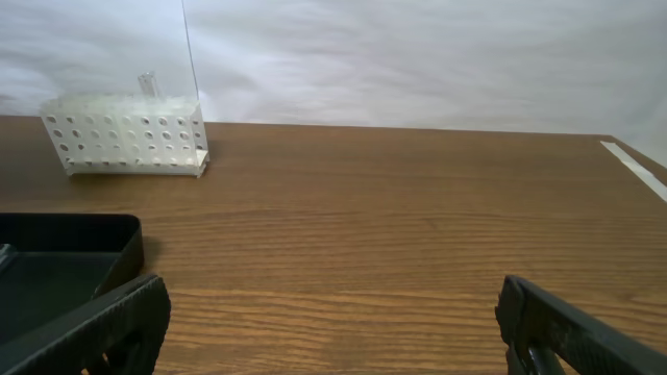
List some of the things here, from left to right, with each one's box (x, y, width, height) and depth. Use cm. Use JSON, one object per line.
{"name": "black plastic tray", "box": [0, 214, 144, 131], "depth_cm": 32.0}
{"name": "white perforated rack", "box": [41, 95, 167, 82], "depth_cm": 43.3}

